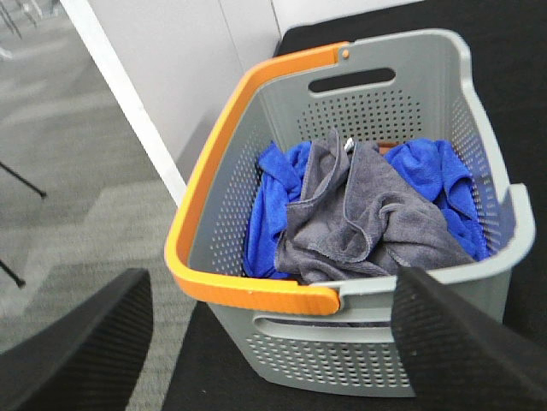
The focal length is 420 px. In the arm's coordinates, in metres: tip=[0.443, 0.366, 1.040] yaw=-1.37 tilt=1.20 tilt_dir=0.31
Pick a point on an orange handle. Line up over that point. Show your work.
Orange handle: at (214, 163)
Where the gripper would land: below the image
Offset right in the image ~ -0.098 m
Offset up in the image ~ 0.270 m
Image right, in the arm's axes = (cos(yaw), sin(yaw)) = (cos(-1.37), sin(-1.37)) = (0.199, -0.980)
Image up, in the arm's axes = (-sin(yaw), cos(yaw)) = (0.980, 0.199)
Move = offset right * image right + offset up * image up = -0.098 * (0.199, -0.980) + 0.270 * (0.980, 0.199) = (0.245, 0.150) m
Goal = tip + move = (0.443, 0.366) + (0.245, 0.150) = (0.688, 0.516) m
Distance to move = sqrt(0.245**2 + 0.150**2) = 0.287 m
Lined up already (within 0.02 m)? 0.287 >= 0.02, so no
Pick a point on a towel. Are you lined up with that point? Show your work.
Towel: at (363, 219)
Where the gripper would land: below the image
Offset right in the image ~ 0.041 m
Offset up in the image ~ 0.205 m
Image right, in the arm's axes = (cos(yaw), sin(yaw)) = (cos(-1.37), sin(-1.37)) = (0.199, -0.980)
Image up, in the arm's axes = (-sin(yaw), cos(yaw)) = (0.980, 0.199)
Move = offset right * image right + offset up * image up = 0.041 * (0.199, -0.980) + 0.205 * (0.980, 0.199) = (0.209, 0.001) m
Goal = tip + move = (0.443, 0.366) + (0.209, 0.001) = (0.652, 0.367) m
Distance to move = sqrt(0.209**2 + 0.001**2) = 0.209 m
Lined up (within 0.02 m)? 0.209 >= 0.02, so no
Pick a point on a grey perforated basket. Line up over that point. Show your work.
Grey perforated basket: at (359, 359)
Where the gripper would land: below the image
Offset right in the image ~ 0.014 m
Offset up in the image ~ 0.086 m
Image right, in the arm's axes = (cos(yaw), sin(yaw)) = (cos(-1.37), sin(-1.37)) = (0.199, -0.980)
Image up, in the arm's axes = (-sin(yaw), cos(yaw)) = (0.980, 0.199)
Move = offset right * image right + offset up * image up = 0.014 * (0.199, -0.980) + 0.086 * (0.980, 0.199) = (0.087, 0.003) m
Goal = tip + move = (0.443, 0.366) + (0.087, 0.003) = (0.530, 0.369) m
Distance to move = sqrt(0.087**2 + 0.003**2) = 0.087 m
Lined up already (within 0.02 m)? 0.087 >= 0.02, so no
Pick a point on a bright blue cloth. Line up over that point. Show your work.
Bright blue cloth: at (269, 201)
Where the gripper would land: below the image
Offset right in the image ~ -0.060 m
Offset up in the image ~ 0.290 m
Image right, in the arm's axes = (cos(yaw), sin(yaw)) = (cos(-1.37), sin(-1.37)) = (0.199, -0.980)
Image up, in the arm's axes = (-sin(yaw), cos(yaw)) = (0.980, 0.199)
Move = offset right * image right + offset up * image up = -0.060 * (0.199, -0.980) + 0.290 * (0.980, 0.199) = (0.272, 0.117) m
Goal = tip + move = (0.443, 0.366) + (0.272, 0.117) = (0.715, 0.483) m
Distance to move = sqrt(0.272**2 + 0.117**2) = 0.296 m
Lined up already (within 0.02 m)? 0.296 >= 0.02, so no
